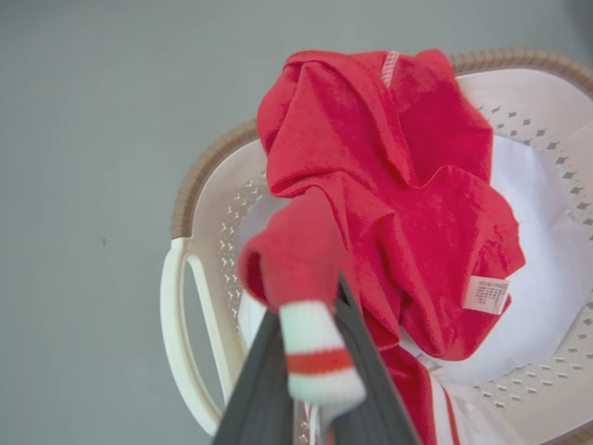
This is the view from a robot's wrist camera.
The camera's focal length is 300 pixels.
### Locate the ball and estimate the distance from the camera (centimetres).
Not in frame.

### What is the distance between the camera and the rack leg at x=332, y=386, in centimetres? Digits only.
Can't see any rack leg.

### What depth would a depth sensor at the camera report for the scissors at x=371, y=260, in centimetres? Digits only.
Not in view.

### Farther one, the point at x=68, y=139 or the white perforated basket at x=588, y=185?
point at x=68, y=139

